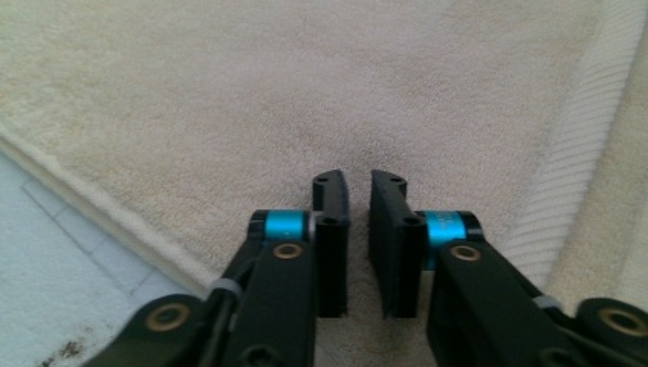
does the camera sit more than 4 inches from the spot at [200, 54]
yes

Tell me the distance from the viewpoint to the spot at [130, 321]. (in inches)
2.2 inches

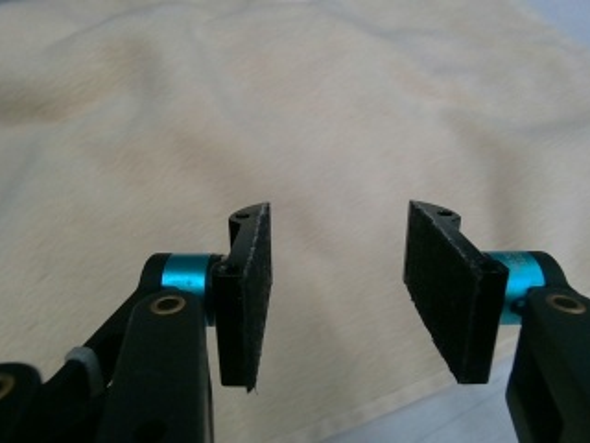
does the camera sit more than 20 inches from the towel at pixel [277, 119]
no

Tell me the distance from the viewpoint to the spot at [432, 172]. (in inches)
8.9 inches

